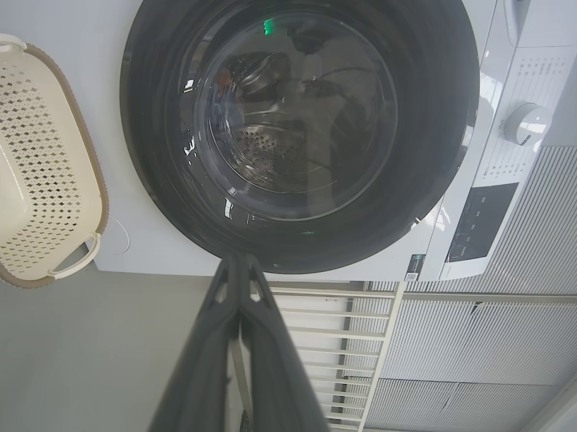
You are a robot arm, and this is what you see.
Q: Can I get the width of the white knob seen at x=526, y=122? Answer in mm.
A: I'd put it at 45 mm.
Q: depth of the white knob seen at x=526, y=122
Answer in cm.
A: Its depth is about 34.8 cm.
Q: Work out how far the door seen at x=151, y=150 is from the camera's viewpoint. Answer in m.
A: Roughly 0.423 m.
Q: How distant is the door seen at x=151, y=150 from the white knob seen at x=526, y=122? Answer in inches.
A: The distance is about 19.1 in.
